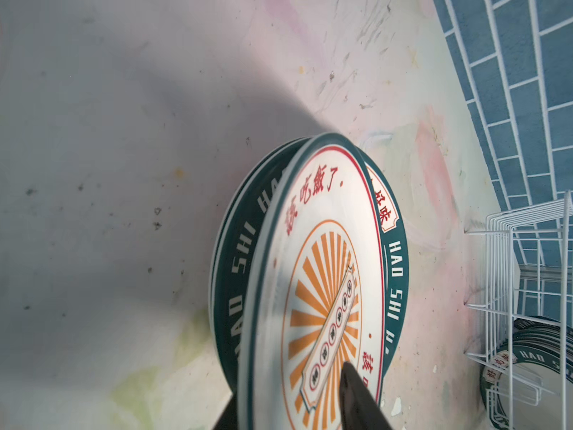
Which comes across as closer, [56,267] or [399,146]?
[56,267]

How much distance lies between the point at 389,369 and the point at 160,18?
309mm

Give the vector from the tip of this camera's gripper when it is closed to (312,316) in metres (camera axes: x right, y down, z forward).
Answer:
(0.010, -0.008, 0.033)

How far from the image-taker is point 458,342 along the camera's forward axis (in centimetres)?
35.3

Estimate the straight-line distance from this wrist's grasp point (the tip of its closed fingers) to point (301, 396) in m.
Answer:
0.02

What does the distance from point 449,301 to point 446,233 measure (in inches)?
3.74

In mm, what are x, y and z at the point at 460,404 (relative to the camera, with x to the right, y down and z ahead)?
(283, 286, 352)

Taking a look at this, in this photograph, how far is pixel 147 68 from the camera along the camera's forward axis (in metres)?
0.12

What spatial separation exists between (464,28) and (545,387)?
0.53 metres

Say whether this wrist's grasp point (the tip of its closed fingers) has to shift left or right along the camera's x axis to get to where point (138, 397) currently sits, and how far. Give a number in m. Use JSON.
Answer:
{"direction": "left", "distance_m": 0.072}

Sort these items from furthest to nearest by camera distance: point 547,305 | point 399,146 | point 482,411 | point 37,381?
point 547,305, point 482,411, point 399,146, point 37,381

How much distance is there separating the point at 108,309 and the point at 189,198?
0.187 ft

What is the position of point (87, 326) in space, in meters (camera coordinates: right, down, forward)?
(-0.081, 0.043, 0.100)

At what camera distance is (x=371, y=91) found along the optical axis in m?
0.24

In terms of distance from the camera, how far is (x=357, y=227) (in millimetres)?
179

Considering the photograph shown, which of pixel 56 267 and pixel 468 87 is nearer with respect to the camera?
pixel 56 267

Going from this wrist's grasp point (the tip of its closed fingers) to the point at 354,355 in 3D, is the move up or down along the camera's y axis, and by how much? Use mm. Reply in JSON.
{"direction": "down", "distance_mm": 34}

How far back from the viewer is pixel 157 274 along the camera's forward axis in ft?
0.38

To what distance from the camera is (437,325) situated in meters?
0.31

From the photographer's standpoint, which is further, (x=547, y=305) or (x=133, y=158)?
(x=547, y=305)

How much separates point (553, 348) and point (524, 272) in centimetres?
50.8

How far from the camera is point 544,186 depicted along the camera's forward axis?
0.50 meters

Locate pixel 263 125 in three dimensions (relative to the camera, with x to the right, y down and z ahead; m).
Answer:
(-0.015, -0.052, 0.159)

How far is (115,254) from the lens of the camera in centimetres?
10.8

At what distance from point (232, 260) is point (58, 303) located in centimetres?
6.7

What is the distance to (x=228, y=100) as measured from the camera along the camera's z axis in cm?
14.5

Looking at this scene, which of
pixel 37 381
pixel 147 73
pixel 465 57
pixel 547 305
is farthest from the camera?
pixel 547 305
